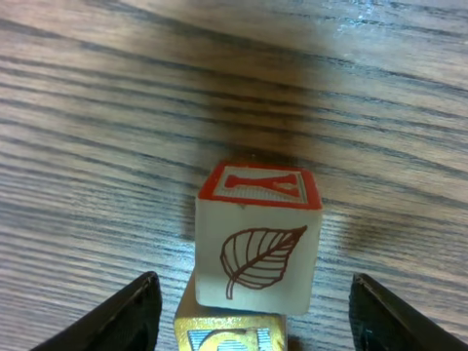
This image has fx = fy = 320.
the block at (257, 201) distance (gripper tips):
1.4 inches
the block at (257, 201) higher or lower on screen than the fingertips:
higher
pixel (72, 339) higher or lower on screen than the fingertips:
lower
